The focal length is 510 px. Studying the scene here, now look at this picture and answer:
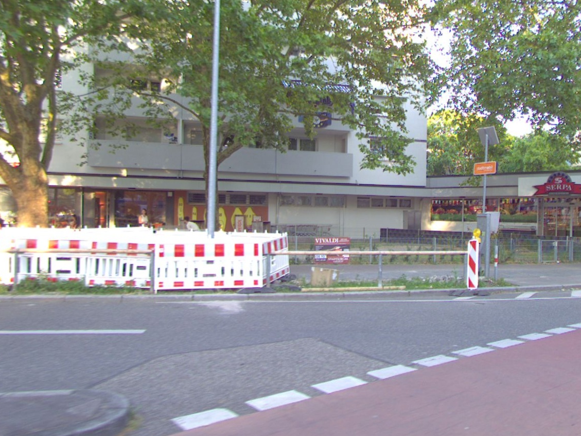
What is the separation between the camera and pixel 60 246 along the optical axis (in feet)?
34.5

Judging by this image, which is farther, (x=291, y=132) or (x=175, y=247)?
(x=291, y=132)

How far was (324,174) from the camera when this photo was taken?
31568 mm

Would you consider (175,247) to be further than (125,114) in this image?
No

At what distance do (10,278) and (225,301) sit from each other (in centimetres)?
445

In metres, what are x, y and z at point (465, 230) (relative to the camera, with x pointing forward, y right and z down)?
(25.95, 9.08, 0.61)

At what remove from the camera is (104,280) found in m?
10.4

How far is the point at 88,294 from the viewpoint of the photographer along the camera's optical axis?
32.1 feet

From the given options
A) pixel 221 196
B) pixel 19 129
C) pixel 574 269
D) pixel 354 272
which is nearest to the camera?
pixel 354 272

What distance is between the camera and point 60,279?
34.6 ft

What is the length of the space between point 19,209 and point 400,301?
13.4 meters

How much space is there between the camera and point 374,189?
1195 inches

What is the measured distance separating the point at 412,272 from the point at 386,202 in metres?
19.1

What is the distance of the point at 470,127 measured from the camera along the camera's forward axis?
24.4 metres

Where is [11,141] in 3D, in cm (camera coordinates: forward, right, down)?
(1722, -910, -241)

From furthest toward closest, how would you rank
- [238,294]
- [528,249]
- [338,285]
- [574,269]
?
1. [528,249]
2. [574,269]
3. [338,285]
4. [238,294]

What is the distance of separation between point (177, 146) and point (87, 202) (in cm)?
559

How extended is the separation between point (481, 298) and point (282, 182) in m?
19.7

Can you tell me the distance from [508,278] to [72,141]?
2370cm

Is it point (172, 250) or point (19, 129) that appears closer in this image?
point (172, 250)

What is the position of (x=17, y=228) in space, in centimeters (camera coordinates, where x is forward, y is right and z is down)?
(1424, -736, 28)

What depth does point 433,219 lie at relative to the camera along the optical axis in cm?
3338

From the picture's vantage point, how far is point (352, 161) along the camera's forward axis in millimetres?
31570
